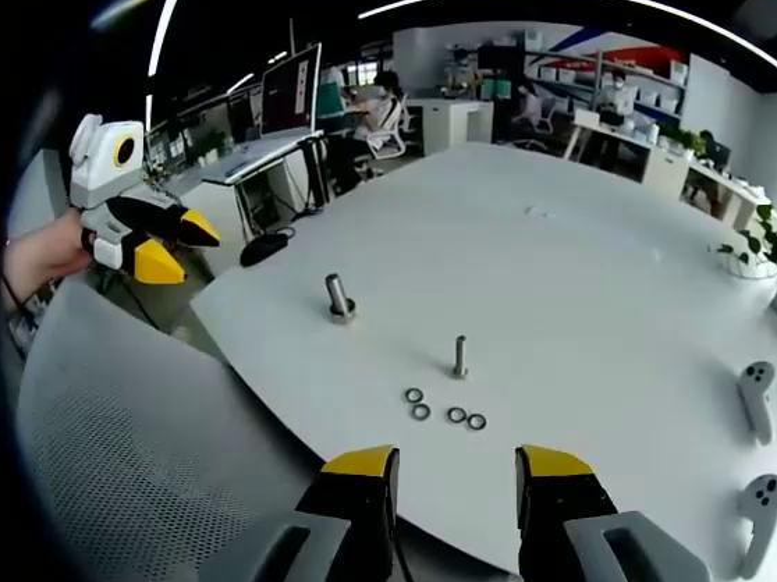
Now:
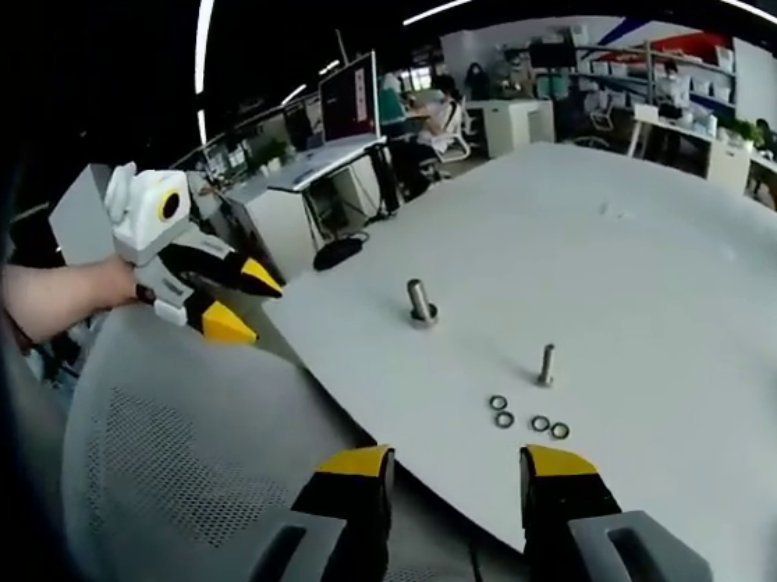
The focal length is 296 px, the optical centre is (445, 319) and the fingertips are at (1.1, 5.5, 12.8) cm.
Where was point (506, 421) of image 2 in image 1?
[422, 414]
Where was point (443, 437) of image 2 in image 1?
[361, 431]
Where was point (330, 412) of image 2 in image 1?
[253, 409]
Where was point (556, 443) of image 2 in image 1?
[474, 434]
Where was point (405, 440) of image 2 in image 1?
[324, 434]
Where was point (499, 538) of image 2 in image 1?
[434, 535]
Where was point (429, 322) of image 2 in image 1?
[347, 317]
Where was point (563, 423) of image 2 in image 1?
[479, 415]
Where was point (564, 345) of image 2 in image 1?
[480, 339]
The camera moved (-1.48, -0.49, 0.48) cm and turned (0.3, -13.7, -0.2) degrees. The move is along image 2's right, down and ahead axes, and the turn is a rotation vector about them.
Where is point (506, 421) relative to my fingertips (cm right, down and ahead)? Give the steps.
Match in image 1: (422, 414)
Lens distortion: too large to triangulate
Estimated depth ≈ 26.8 cm
Right of the camera ≈ 5.9 cm
Down from the camera ≈ 9.9 cm
From the fingertips = (right, down, depth) − fingertips = (5.9, 9.9, 26.8) − (1.1, 5.5, 12.8) = (4.8, 4.4, 14.0) cm
Would the fingertips close on that exact spot? no
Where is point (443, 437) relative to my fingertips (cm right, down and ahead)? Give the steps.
Match in image 1: (361, 431)
Lens distortion: too large to triangulate
Estimated depth ≈ 26.8 cm
Right of the camera ≈ -0.2 cm
Down from the camera ≈ 11.4 cm
From the fingertips = (right, down, depth) − fingertips = (-0.2, 11.4, 26.8) − (1.1, 5.5, 12.8) = (-1.3, 5.9, 14.0) cm
Would the fingertips close on that exact spot? no
